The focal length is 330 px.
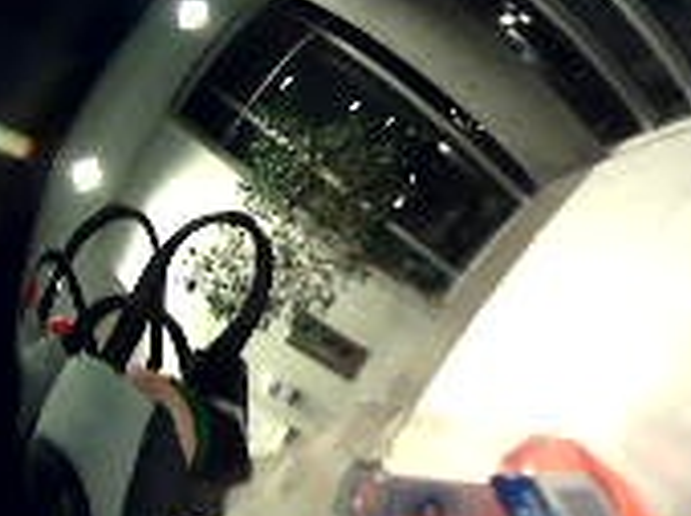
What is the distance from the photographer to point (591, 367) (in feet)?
0.770

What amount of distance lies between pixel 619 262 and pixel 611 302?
0.076 m

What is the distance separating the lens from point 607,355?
22.4cm

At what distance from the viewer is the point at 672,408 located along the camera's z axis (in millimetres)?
124

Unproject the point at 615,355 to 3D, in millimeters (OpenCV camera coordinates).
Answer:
(233, 82, 214)

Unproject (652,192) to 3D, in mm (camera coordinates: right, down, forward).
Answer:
(420, -131, 342)

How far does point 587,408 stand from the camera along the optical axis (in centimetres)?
20.5

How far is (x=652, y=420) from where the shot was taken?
134mm

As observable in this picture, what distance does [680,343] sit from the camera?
14.9 cm

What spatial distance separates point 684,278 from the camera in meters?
0.184

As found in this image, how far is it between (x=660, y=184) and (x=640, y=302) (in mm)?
261

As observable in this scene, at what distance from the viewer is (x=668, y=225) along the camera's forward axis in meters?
0.257

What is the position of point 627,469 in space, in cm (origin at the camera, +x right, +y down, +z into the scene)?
(17.2, 14.0, 12.8)

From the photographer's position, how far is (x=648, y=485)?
105mm
